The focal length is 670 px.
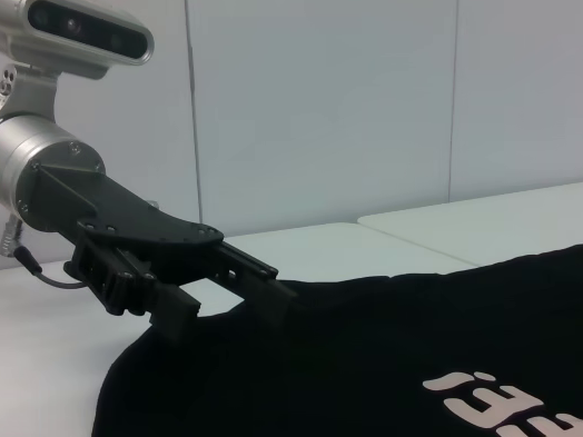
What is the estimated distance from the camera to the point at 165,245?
368 mm

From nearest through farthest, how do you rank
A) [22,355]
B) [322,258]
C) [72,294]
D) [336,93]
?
[22,355]
[72,294]
[322,258]
[336,93]

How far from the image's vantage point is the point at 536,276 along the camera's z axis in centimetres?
65.5

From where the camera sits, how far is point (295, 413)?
1.331ft

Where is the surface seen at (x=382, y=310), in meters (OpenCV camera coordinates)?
(0.075, 0.076, 0.552)

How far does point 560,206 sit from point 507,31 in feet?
0.867

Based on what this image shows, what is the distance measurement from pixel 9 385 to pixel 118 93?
0.390 meters

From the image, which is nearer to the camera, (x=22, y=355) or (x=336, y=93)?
(x=22, y=355)

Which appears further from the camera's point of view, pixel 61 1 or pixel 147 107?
pixel 147 107

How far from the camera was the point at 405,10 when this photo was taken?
903mm

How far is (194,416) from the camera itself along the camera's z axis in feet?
1.320

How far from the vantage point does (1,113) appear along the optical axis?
1.386 feet

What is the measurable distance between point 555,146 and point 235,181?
21.86 inches

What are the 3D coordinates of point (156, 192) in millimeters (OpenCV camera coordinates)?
(-162, -31, 810)

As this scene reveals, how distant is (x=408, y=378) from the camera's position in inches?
17.55

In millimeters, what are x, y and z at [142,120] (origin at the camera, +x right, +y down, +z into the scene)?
(-171, -113, 785)

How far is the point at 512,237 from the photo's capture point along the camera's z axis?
2.646 feet

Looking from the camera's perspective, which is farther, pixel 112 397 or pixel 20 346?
pixel 20 346

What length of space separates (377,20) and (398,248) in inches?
12.30

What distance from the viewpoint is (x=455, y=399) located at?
0.417m

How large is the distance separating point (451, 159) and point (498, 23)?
0.203 meters

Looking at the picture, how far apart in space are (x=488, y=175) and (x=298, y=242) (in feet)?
1.268

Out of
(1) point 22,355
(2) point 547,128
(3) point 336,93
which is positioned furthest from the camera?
(2) point 547,128
